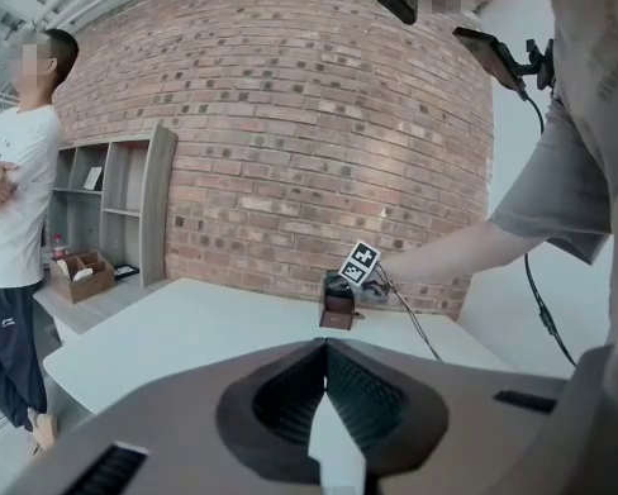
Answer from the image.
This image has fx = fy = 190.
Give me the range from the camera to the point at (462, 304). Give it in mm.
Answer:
~757 mm
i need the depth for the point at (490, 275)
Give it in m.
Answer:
~0.630 m
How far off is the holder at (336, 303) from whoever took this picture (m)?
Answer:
~0.599 m
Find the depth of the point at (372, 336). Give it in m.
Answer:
~0.574 m
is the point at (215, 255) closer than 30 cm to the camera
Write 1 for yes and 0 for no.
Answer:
0
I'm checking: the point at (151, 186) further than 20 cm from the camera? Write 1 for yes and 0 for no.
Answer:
1
